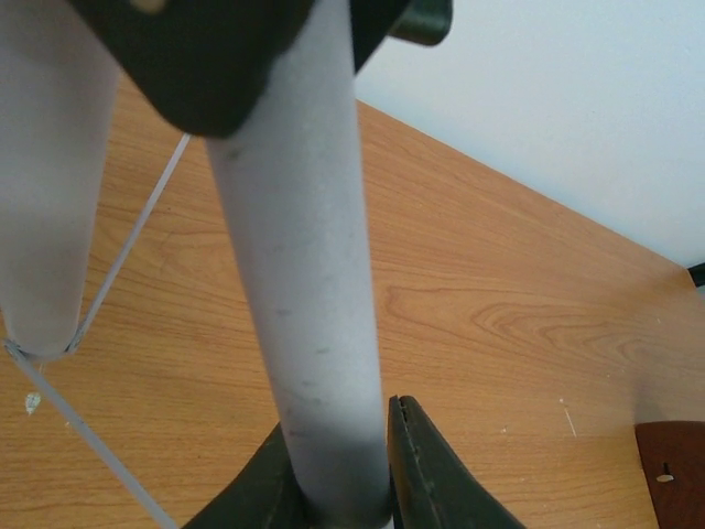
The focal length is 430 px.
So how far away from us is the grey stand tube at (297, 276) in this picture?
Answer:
Estimated at 4.1 cm.
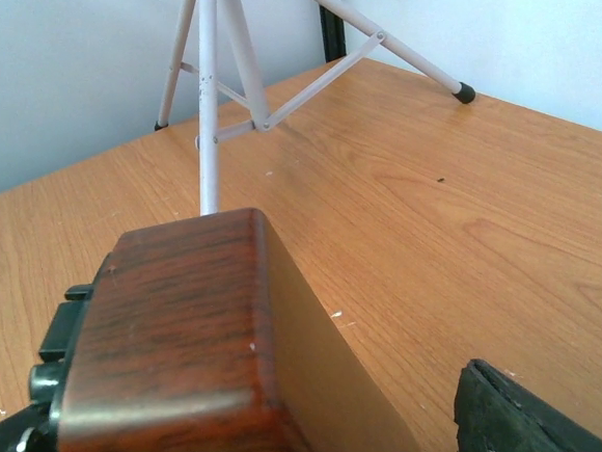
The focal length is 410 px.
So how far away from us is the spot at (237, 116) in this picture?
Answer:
Estimated at 57.4 cm.
